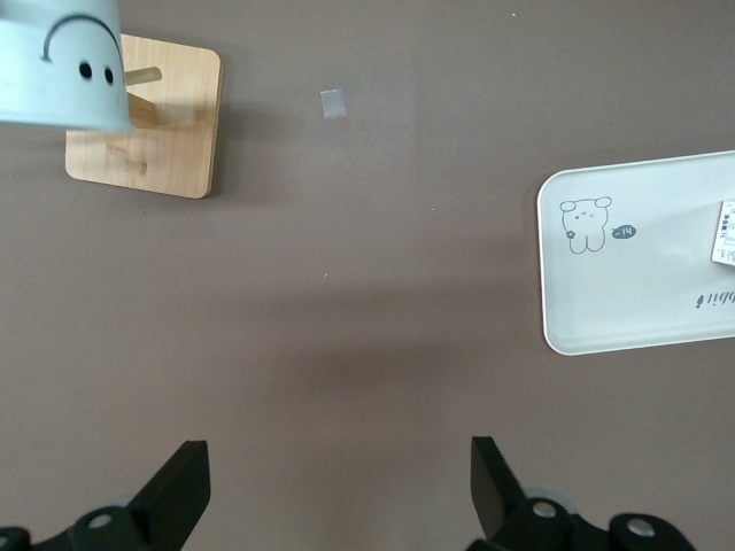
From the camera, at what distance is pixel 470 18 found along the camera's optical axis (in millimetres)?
475

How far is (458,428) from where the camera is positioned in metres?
0.562

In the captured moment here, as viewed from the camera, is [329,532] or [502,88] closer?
[502,88]

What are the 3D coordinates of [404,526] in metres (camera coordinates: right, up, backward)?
(0.045, -0.327, -0.588)

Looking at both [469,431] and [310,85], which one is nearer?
[310,85]

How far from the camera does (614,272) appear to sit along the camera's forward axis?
1.722 ft

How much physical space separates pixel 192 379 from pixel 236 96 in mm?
339

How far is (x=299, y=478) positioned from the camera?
575 mm

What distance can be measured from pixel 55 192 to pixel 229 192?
20.1 centimetres

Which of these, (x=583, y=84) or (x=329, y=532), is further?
(x=329, y=532)

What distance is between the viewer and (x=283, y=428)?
1.844ft

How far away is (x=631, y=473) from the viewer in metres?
0.574

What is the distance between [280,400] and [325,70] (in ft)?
1.282

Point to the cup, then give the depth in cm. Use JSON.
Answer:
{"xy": [63, 63], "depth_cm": 22.9}

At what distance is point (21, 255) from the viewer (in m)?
0.522

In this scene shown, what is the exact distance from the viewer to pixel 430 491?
22.77 inches

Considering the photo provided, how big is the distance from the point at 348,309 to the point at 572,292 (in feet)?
0.878

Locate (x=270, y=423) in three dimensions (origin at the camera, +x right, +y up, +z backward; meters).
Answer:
(-0.127, -0.180, -0.561)
